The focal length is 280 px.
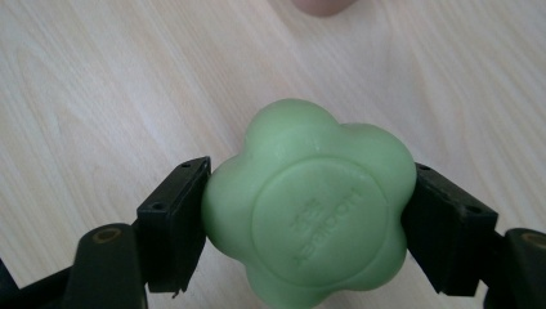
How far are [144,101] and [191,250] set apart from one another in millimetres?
112

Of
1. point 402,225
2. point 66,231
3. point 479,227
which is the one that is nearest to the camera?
point 479,227

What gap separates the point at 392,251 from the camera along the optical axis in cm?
7.9

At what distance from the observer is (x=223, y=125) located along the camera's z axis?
160 mm

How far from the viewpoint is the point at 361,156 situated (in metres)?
0.073

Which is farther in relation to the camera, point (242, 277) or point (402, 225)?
point (242, 277)

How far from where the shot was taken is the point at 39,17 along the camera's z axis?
0.160m

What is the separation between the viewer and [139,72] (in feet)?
0.525

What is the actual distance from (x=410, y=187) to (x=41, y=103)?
0.192 meters

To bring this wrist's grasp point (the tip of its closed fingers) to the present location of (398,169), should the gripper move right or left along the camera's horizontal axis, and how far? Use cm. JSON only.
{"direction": "right", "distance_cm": 2.6}

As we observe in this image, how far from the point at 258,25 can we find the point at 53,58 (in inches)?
4.69

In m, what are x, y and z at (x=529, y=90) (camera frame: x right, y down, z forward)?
(0.152, -0.037, 0.164)

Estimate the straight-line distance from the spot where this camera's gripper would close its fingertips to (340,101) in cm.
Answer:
6.9

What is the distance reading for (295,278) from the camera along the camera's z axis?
7.5 cm

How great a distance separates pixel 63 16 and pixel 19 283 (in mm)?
153

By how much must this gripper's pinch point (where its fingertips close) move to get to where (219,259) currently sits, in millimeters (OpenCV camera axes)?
(-39, 53, 45)

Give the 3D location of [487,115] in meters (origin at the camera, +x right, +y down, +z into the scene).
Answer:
(0.126, -0.023, 0.163)

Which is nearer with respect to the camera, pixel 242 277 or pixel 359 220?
pixel 359 220

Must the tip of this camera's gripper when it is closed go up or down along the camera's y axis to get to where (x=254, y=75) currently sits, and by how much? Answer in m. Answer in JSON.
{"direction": "up", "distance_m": 0.052}

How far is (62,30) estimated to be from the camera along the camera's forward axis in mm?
160

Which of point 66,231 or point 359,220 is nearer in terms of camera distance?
point 359,220

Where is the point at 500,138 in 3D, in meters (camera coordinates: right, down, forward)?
(0.134, -0.009, 0.163)

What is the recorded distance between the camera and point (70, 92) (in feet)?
0.522

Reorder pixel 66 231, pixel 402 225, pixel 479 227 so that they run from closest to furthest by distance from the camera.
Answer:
pixel 479 227
pixel 402 225
pixel 66 231

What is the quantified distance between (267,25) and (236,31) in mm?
18

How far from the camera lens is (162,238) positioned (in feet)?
0.216

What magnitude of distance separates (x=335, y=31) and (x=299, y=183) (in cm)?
12.6
